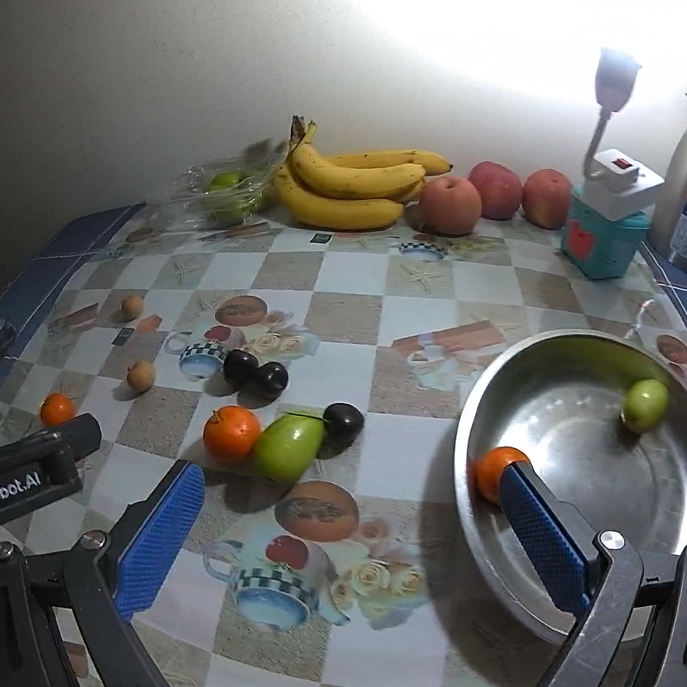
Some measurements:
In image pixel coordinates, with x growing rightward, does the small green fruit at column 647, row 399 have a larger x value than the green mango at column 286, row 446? Yes
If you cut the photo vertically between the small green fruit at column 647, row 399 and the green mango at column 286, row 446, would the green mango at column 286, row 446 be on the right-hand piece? No
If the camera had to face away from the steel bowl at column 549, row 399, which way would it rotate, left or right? Left
